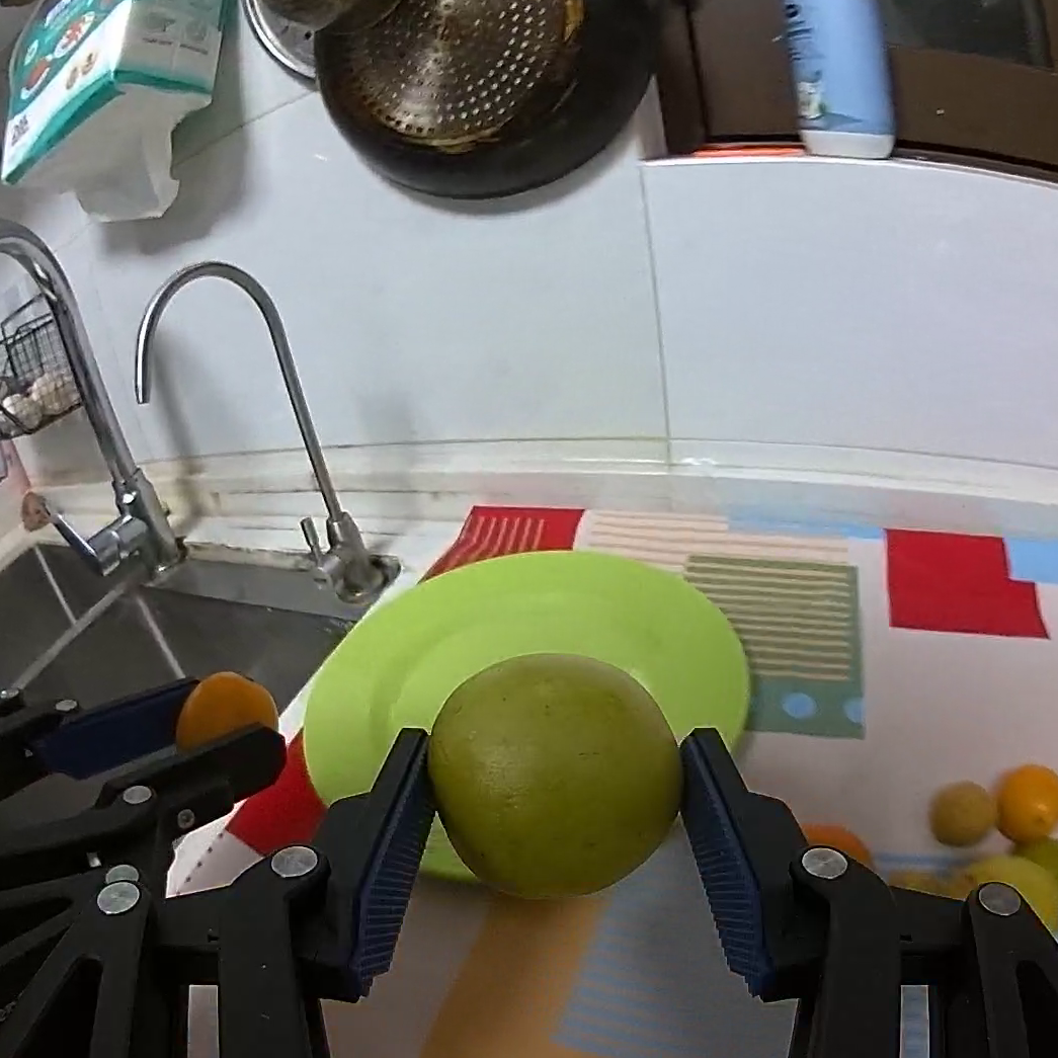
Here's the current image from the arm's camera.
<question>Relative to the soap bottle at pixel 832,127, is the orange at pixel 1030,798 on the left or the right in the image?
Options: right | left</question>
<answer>right</answer>
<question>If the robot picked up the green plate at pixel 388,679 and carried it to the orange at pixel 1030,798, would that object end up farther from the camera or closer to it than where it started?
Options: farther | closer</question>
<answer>closer</answer>
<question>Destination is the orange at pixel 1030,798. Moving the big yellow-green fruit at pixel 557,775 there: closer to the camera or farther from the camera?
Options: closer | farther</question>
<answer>farther</answer>
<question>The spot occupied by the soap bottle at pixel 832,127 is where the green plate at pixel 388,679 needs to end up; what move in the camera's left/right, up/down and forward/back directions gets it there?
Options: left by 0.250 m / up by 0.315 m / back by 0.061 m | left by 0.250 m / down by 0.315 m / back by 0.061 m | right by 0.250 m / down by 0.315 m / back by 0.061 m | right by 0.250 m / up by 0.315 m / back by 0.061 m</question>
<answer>right by 0.250 m / up by 0.315 m / back by 0.061 m</answer>
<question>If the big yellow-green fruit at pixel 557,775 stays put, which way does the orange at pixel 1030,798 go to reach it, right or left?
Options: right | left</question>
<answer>left</answer>
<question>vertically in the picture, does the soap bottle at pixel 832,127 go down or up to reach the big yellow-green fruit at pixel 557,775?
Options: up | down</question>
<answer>down</answer>
